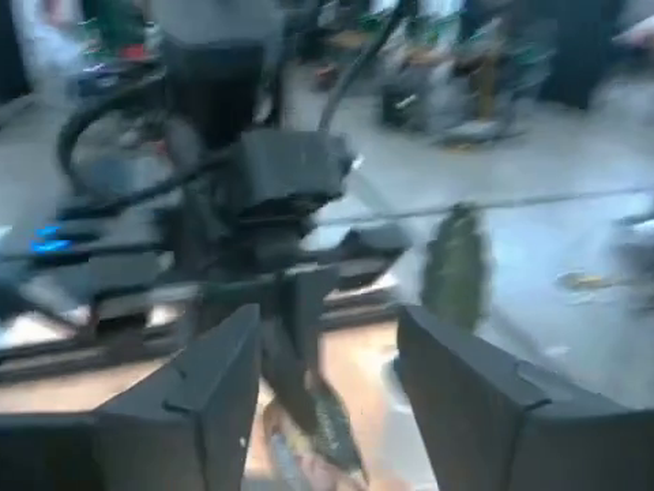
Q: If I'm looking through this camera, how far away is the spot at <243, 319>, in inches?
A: Somewhere near 3.6 inches.
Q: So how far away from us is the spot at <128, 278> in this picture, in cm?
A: Its depth is about 18.5 centimetres.
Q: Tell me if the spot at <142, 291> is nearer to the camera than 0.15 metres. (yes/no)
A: no
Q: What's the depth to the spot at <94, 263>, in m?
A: It's roughly 0.185 metres from the lens.
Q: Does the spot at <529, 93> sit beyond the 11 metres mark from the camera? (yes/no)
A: no
